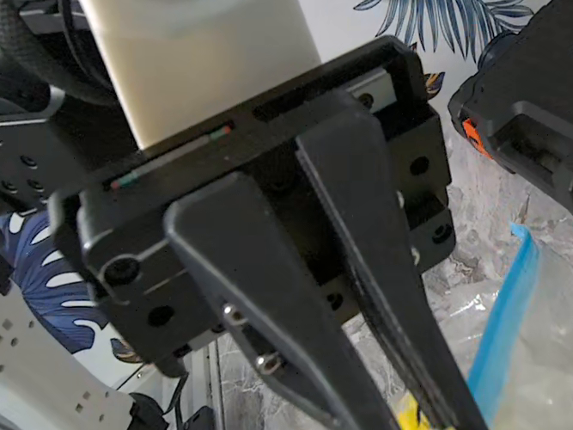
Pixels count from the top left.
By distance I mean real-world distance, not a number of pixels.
- est. distance the point at <19, 408> to the point at <515, 205>: 48 centimetres
- depth at the point at <19, 408>: 54 centimetres
- the point at <129, 251> camera range: 15 centimetres
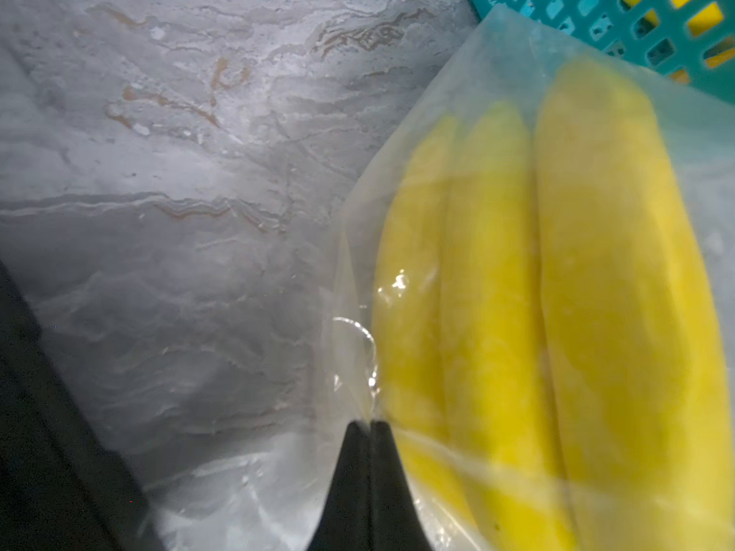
- est. distance the point at <315, 190> to the point at <82, 114>: 9 centimetres
- depth at the point at <82, 114>: 12 centimetres
- the point at <671, 285> camera range: 8 centimetres
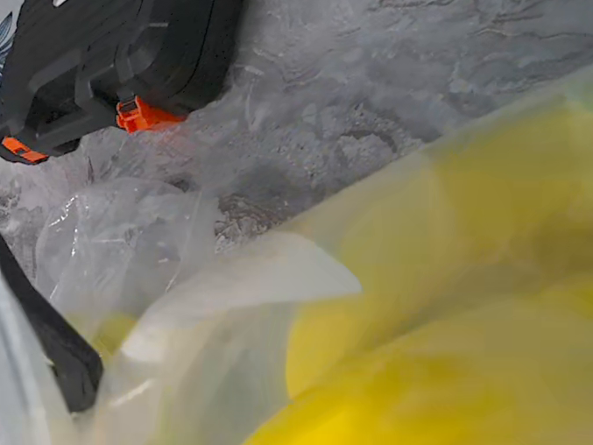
- est. distance the point at <85, 23> to the point at <23, 92>: 13 centimetres
- depth at the point at <268, 89>: 45 centimetres
- the point at <23, 92> camera range: 59 centimetres
